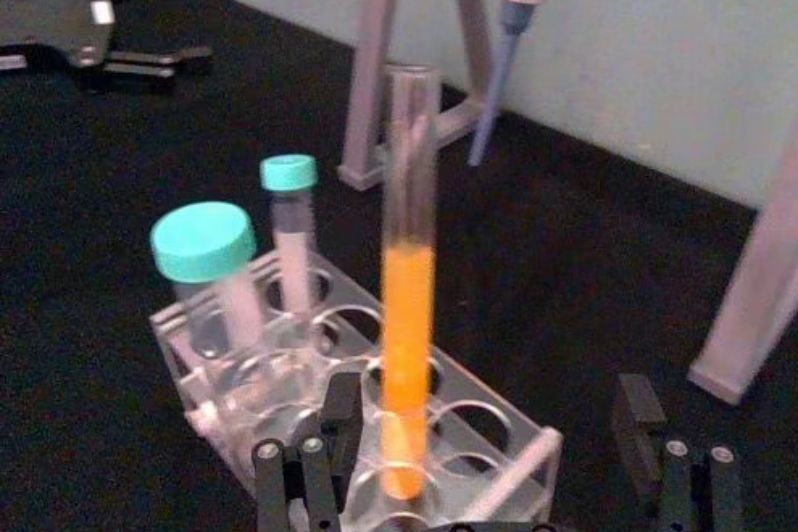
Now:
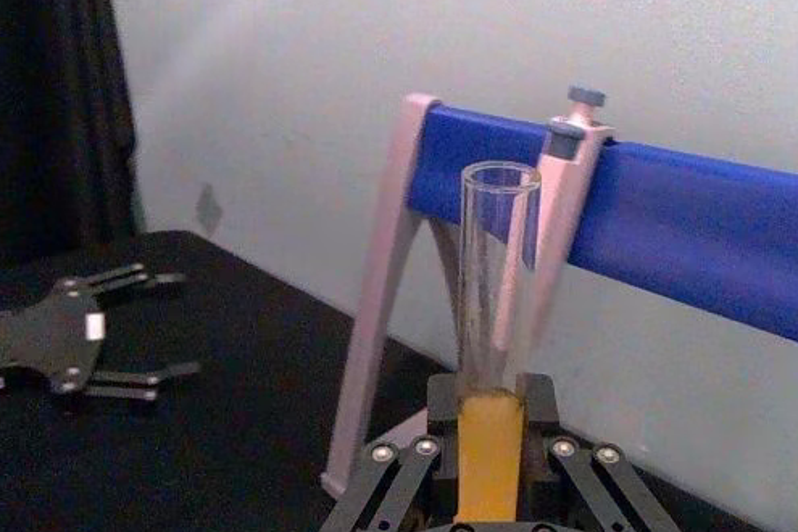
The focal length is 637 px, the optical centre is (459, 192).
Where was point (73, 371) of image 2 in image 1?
[88, 49]
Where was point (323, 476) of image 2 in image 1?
[339, 168]
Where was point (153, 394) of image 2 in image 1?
[170, 72]
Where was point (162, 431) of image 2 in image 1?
[184, 137]
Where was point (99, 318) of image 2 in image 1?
[106, 5]
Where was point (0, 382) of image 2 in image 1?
[21, 61]
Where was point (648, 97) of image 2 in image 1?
out of view
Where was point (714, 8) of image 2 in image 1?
out of view
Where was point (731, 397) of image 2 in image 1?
[733, 84]
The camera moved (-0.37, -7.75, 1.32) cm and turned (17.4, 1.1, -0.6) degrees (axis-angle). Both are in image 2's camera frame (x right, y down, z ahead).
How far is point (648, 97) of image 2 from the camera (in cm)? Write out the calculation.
In image 1: out of view, so can't triangulate
Depth ≈ 42.2 cm
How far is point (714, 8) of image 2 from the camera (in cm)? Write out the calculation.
In image 1: out of view, so can't triangulate
Depth ≈ 38.3 cm
